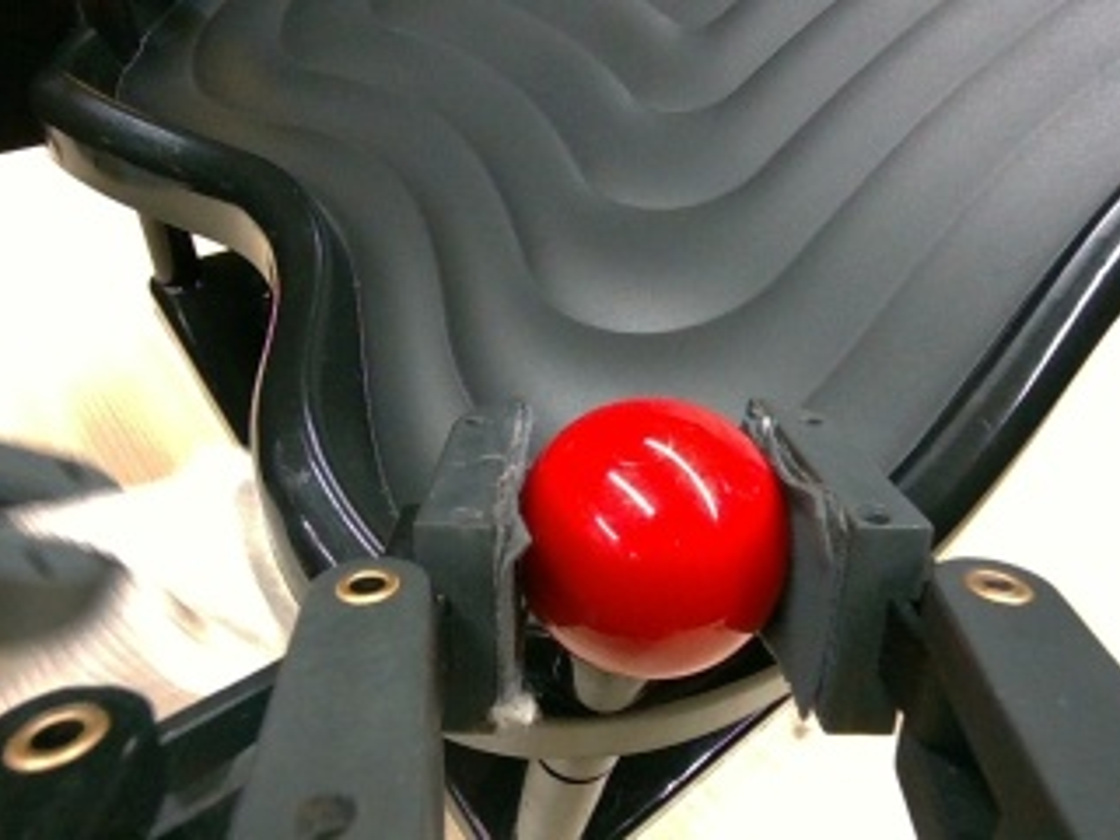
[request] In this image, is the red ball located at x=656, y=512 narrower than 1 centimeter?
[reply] No.
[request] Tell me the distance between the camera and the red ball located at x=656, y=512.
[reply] 8.2 centimeters.
